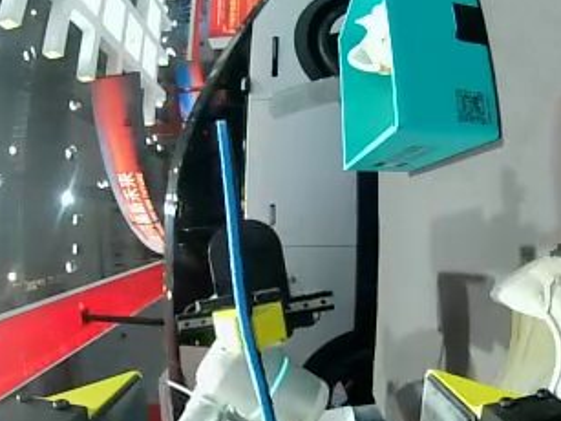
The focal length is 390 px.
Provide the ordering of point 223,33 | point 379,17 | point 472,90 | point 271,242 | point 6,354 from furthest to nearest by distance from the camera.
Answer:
point 223,33 > point 6,354 > point 379,17 > point 472,90 > point 271,242

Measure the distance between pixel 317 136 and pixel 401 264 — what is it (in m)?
2.021

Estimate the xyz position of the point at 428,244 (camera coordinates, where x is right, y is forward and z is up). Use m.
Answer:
(0.272, 0.676, -0.059)

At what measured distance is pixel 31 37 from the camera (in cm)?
485.9

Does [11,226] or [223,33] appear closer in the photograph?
[11,226]

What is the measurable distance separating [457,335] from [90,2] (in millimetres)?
7505

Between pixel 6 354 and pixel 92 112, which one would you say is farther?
pixel 92 112

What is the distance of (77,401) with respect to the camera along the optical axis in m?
0.077

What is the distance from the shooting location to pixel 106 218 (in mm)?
6467

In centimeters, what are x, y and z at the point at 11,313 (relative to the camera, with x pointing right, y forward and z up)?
(-401.4, 461.8, -144.8)

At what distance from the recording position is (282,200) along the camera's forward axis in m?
2.720

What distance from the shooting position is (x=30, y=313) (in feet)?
16.204

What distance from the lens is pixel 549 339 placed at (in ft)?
0.818

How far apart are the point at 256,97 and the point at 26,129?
14.580 feet

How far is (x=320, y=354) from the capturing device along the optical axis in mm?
2683

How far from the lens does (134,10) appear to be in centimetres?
639.5

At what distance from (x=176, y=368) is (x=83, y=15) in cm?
611.8
